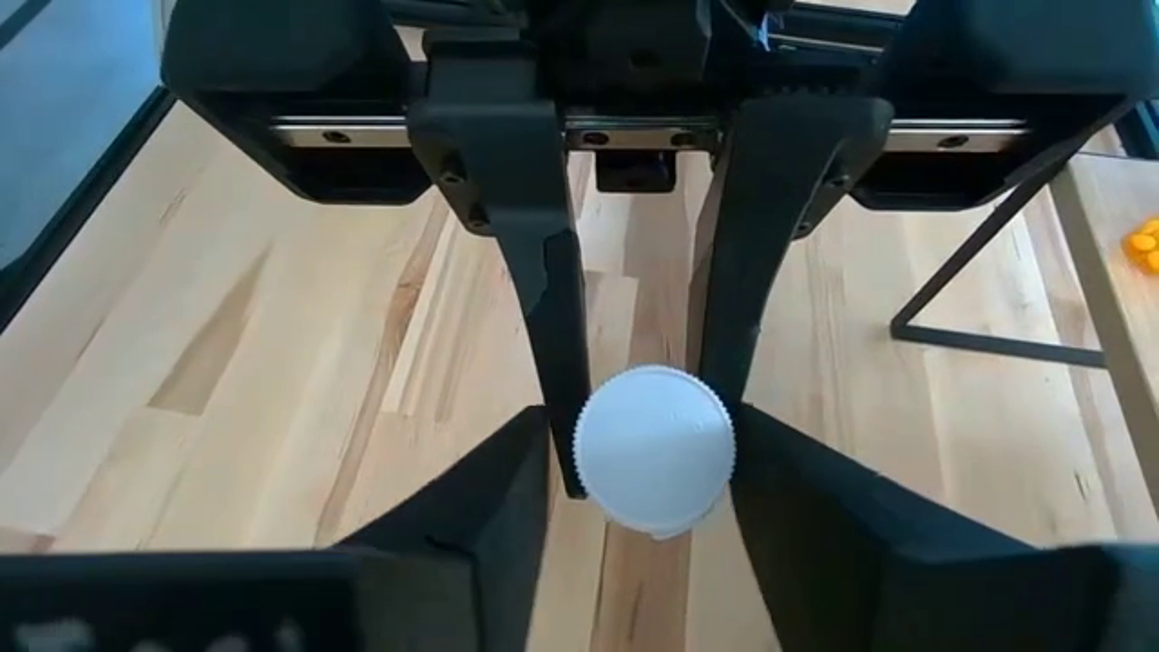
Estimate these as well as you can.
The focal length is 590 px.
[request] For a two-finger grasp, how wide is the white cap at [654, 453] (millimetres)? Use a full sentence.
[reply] Edge to edge, the white cap at [654, 453] spans 26 mm.
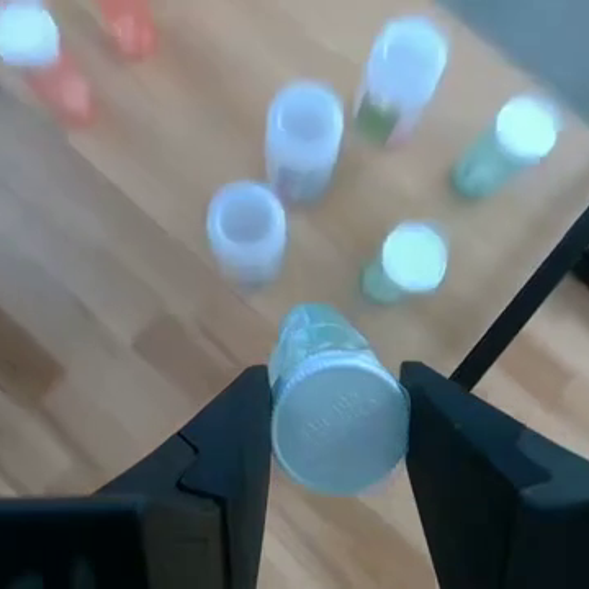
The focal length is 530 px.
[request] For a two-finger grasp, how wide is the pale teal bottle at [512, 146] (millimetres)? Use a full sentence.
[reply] Edge to edge, the pale teal bottle at [512, 146] spans 23 mm.
